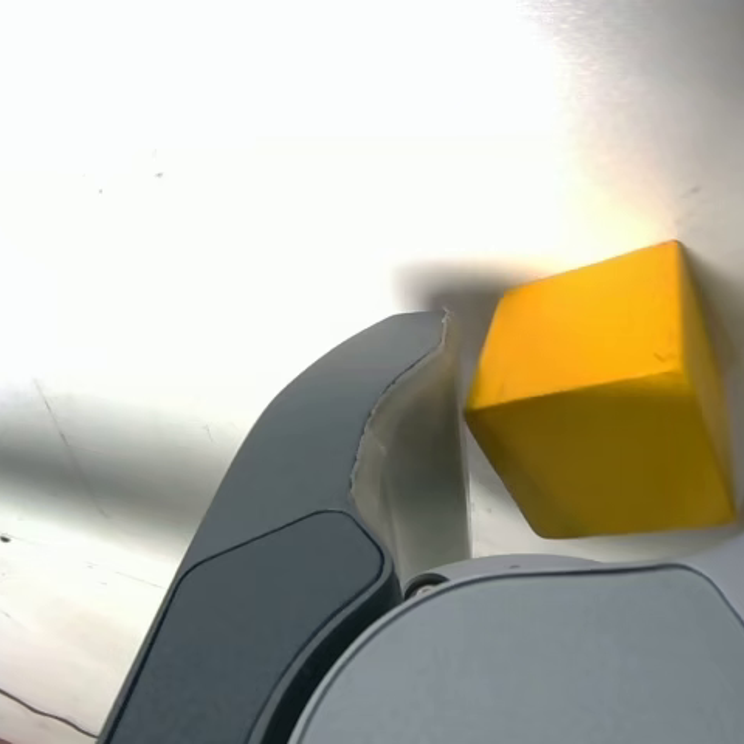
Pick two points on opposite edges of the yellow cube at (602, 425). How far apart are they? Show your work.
Real span ≈ 5.4 cm
Opposite edges: (560, 274), (632, 533)
Span in the image = √((632 − 560)² + (533 − 274)²) = 269 px
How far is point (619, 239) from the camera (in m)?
0.123
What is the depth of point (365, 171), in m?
0.128
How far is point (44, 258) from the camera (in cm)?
17.2
